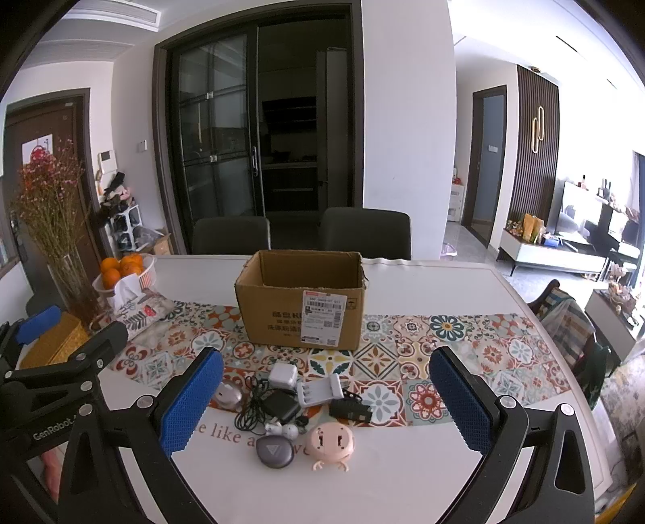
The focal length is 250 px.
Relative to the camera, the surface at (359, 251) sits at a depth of one hundred centimetres.
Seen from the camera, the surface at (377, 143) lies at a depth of one hundred thirty-six centimetres.
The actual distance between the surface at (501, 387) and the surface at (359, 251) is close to seventy-four centimetres.
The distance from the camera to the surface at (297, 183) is three hundred thirty-eight centimetres.
